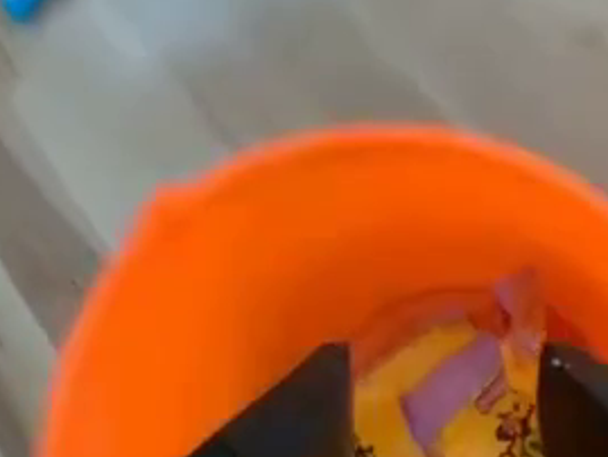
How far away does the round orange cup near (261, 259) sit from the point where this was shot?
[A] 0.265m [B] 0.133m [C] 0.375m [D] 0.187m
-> [D] 0.187m
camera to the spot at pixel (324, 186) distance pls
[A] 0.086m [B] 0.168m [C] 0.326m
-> [B] 0.168m
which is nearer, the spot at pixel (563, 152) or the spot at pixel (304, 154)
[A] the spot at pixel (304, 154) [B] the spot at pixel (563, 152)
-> [A] the spot at pixel (304, 154)
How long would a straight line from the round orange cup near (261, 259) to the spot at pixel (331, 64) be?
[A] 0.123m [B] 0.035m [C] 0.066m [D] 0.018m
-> [A] 0.123m
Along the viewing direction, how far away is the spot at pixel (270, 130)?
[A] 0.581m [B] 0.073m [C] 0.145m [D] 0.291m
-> [D] 0.291m
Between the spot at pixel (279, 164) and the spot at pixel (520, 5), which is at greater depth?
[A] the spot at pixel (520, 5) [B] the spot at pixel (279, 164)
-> [A] the spot at pixel (520, 5)
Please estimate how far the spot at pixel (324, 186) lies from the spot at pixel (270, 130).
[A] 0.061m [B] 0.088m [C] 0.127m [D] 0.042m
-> [C] 0.127m
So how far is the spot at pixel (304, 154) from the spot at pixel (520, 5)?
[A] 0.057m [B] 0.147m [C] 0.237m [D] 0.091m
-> [B] 0.147m
